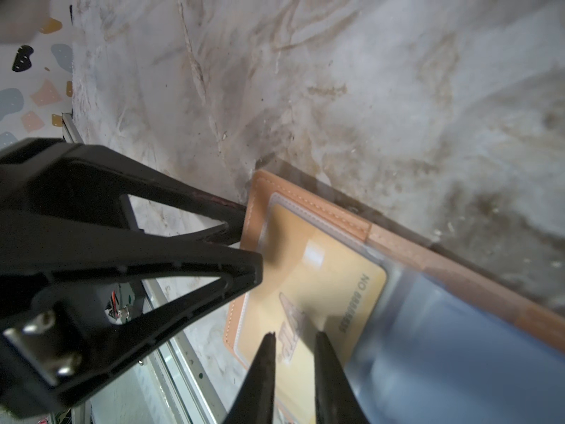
**Question:** To move the blue card at 475,359 onto the spot of the gold credit card at 327,293 by the shortest path, which way does it go in the image, left or right?
**Answer:** left

**Question:** In the camera image, which one lacks the other on its right side: the blue card at 475,359 or the gold credit card at 327,293?
**Answer:** the blue card

